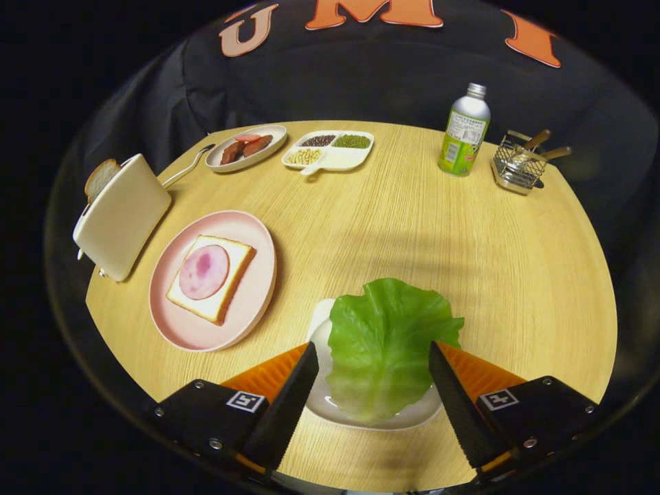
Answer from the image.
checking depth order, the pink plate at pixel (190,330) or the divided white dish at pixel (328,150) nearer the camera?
The nearer one is the pink plate.
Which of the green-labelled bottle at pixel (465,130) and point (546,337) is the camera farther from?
I'd go with the green-labelled bottle at pixel (465,130).
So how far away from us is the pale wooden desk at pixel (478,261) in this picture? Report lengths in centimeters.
I'd say 22.6 cm.
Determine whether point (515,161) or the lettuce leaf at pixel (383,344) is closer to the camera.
The lettuce leaf at pixel (383,344), by the look of it.
